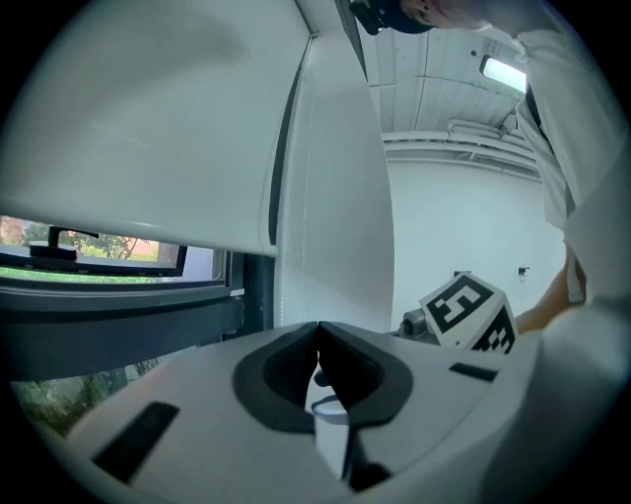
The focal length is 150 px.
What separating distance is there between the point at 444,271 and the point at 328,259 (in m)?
1.945

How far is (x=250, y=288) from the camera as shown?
0.280 meters

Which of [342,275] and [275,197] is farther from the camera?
[275,197]

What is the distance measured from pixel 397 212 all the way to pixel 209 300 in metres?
1.997

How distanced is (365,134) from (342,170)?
0.110 meters

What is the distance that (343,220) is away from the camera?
0.268 meters

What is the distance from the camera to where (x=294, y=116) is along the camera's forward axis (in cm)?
34.5

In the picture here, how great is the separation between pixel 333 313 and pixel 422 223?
1906 millimetres

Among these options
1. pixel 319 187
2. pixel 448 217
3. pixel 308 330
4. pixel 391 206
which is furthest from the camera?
pixel 448 217

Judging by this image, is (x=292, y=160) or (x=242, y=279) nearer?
(x=242, y=279)

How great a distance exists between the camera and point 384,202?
0.804 feet

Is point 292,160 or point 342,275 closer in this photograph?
point 342,275

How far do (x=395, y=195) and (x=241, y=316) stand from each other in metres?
2.050

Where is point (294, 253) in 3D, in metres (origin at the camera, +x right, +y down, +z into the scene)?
(-0.043, 0.007, 0.298)

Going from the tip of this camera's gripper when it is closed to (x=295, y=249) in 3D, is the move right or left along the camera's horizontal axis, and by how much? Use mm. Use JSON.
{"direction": "left", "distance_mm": 49}

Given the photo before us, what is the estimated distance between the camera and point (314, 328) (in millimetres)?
99

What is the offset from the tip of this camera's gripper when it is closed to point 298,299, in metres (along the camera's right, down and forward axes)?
(-0.043, 0.045, 0.175)

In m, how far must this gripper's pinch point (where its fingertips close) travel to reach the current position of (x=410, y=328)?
0.092

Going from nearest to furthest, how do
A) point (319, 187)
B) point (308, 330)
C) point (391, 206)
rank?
1. point (308, 330)
2. point (391, 206)
3. point (319, 187)

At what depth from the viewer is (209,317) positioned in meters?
0.207

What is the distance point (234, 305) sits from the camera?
0.262m

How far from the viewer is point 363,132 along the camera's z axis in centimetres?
27.2

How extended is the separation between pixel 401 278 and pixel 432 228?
2.390 feet

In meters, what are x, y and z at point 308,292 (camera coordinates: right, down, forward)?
(-0.015, 0.083, 0.279)

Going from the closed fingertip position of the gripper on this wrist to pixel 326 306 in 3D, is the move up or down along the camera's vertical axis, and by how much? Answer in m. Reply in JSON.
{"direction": "down", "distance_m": 0.051}

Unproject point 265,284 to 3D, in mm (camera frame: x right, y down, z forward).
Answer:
(-98, 68, 278)

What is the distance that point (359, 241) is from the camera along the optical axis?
0.835 ft
